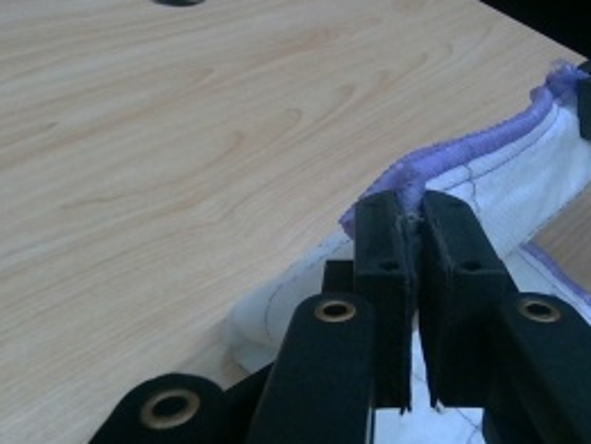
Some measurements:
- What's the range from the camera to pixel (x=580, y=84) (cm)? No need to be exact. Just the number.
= 15
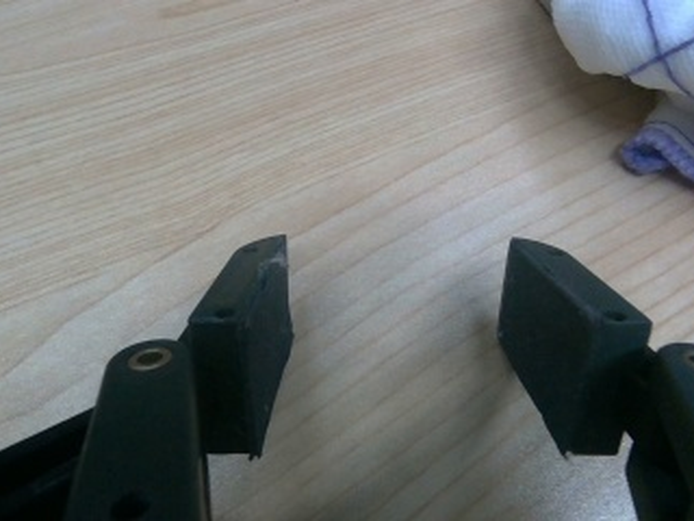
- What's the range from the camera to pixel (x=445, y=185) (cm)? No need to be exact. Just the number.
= 13
